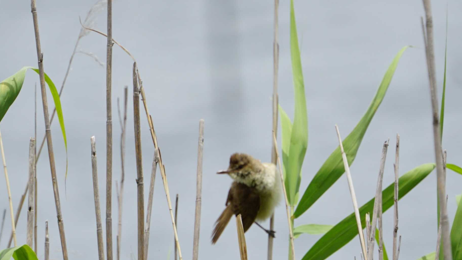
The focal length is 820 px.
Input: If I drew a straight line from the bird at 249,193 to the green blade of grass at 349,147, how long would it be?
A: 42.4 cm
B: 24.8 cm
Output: B: 24.8 cm
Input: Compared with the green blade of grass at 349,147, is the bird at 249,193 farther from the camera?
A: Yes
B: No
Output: A: Yes
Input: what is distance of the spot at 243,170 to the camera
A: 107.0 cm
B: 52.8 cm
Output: A: 107.0 cm
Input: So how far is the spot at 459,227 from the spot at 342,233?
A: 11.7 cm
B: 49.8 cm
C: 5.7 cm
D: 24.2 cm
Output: A: 11.7 cm
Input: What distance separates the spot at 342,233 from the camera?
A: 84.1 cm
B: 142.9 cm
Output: A: 84.1 cm
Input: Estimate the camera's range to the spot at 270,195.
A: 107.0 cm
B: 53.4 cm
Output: A: 107.0 cm
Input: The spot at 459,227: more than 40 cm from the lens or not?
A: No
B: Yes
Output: B: Yes
